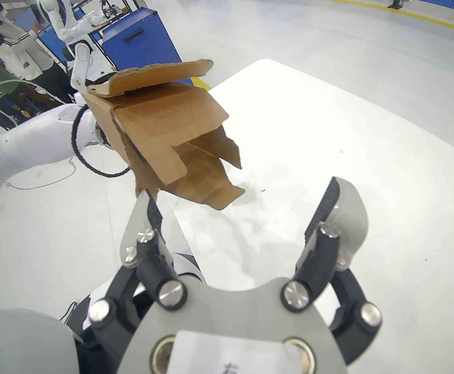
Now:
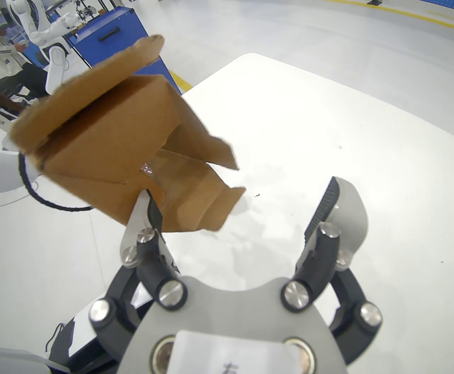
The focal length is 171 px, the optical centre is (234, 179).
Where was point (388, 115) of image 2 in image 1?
[391, 123]
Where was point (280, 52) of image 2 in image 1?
[296, 54]
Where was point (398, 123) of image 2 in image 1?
[400, 132]
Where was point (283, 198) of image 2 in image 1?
[287, 195]
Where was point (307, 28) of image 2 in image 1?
[325, 30]
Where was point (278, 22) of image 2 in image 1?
[296, 24]
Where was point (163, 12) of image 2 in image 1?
[182, 10]
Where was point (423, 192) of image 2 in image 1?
[417, 196]
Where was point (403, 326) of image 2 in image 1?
[387, 313]
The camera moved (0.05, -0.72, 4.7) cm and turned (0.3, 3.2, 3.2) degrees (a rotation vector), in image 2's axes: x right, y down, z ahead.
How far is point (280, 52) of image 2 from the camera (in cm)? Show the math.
Same point in image 1: (296, 54)
Lens distortion: small
Corrected for the turn = (296, 54) rotated by (-0.3, -3.2, -3.2) degrees = (278, 55)
Shift in y = 55 - 52 = 3 px, too small to triangulate
Depth by eye ~ 186.3 cm
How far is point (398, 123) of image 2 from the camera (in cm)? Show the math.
Same point in image 1: (400, 132)
Lens distortion: too large to triangulate
Depth by eye ~ 36.9 cm
